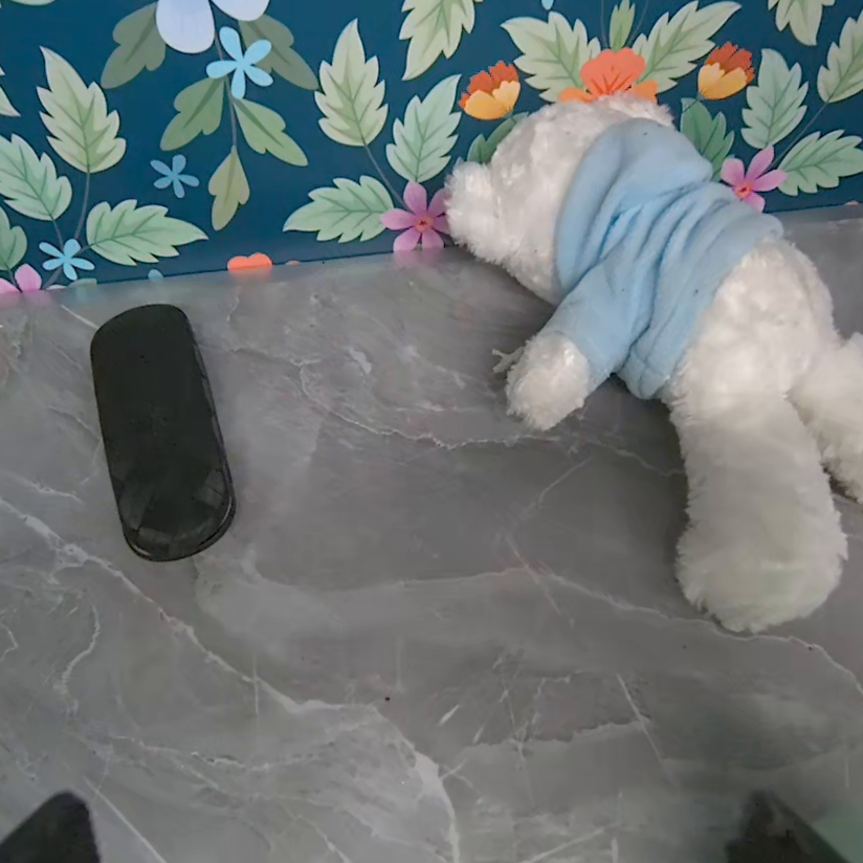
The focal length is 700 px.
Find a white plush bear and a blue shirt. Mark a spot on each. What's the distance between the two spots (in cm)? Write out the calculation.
White plush bear: at (685, 292), depth ≈ 34.5 cm
Blue shirt: at (658, 231), depth ≈ 35.8 cm
Difference across the image ≈ 3.3 cm
Depth difference = 35.8 − 34.5 = 1.3 cm
Straight-line distance = √(difference across the image² + depth difference²) = √(3.3² + 1.3²) = 3.5 cm
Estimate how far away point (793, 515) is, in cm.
32.3
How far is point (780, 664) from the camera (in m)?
0.341
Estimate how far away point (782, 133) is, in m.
0.491
